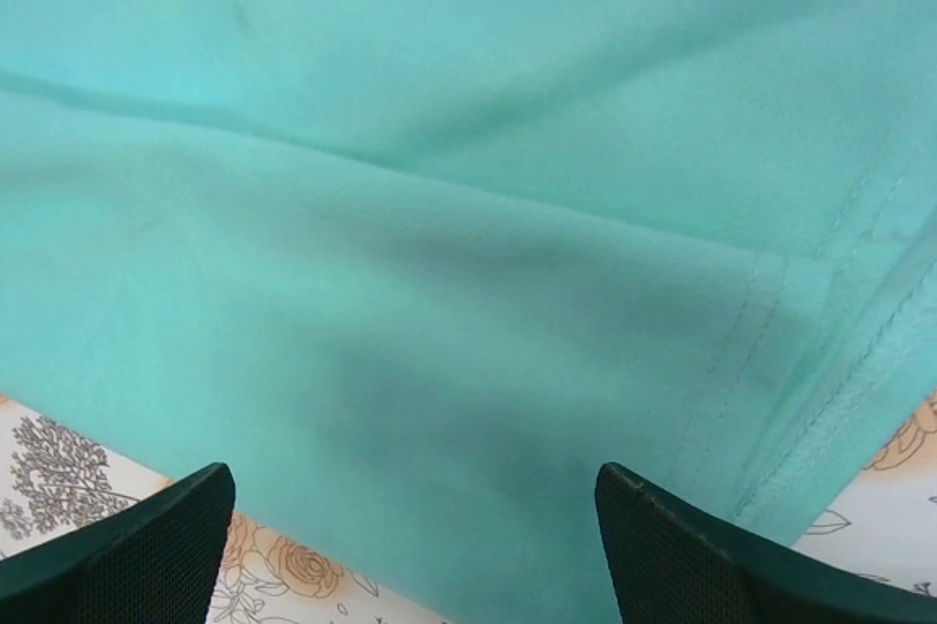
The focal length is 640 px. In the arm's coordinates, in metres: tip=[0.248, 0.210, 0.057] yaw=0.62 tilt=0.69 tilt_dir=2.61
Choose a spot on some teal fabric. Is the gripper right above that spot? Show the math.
Teal fabric: at (409, 260)
Going straight down, the gripper lands at: (460, 427)
Gap right in the image ≈ -0.015 m
Gap up in the image ≈ 0.048 m
Image right, in the arm's axes = (cos(yaw), sin(yaw)) = (cos(0.62), sin(0.62)) = (0.814, 0.581)
Image up, in the arm's axes = (-sin(yaw), cos(yaw)) = (-0.581, 0.814)
Move = gap right × image right + gap up × image up = -0.015 × (0.814, 0.581) + 0.048 × (-0.581, 0.814) = (-0.040, 0.030) m
Goal = tip + move = (0.248, 0.210) + (-0.040, 0.030) = (0.208, 0.240) m
Distance to move = √((-0.040)² + 0.030²) = 0.050 m
Lined up (within 0.02 m)? 0.050 ≥ 0.02, so no
